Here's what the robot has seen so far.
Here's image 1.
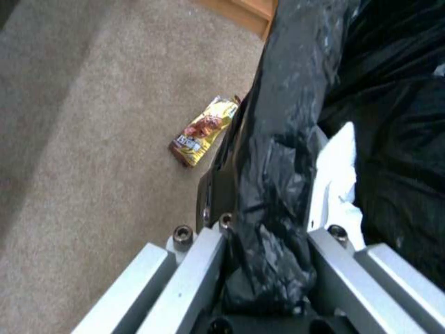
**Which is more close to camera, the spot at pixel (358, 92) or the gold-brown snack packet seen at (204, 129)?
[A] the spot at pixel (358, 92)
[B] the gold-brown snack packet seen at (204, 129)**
A

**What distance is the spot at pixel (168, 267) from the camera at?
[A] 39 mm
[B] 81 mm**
B

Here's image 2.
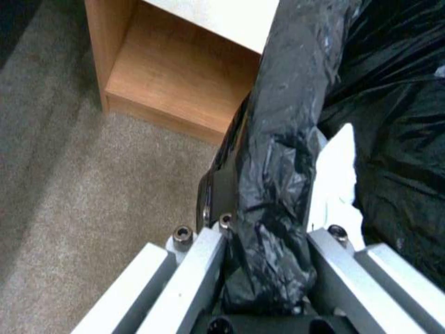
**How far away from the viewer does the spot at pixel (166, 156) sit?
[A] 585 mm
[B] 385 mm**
A

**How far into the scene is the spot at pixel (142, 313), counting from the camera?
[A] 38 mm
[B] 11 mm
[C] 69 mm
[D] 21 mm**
C

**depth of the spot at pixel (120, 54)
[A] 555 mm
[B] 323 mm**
A

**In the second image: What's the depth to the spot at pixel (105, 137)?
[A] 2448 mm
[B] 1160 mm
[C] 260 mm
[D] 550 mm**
D

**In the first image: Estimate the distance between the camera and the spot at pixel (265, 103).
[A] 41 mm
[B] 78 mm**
B

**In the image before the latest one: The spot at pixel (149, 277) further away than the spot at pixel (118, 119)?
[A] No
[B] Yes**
A

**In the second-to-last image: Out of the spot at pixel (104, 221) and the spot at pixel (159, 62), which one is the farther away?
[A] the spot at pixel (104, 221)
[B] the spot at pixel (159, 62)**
B

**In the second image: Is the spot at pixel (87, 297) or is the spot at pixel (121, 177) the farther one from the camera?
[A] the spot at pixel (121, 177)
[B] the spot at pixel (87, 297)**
A

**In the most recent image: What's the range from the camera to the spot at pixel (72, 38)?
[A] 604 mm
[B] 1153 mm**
A

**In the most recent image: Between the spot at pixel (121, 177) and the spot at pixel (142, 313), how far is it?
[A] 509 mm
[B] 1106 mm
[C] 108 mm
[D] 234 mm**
A

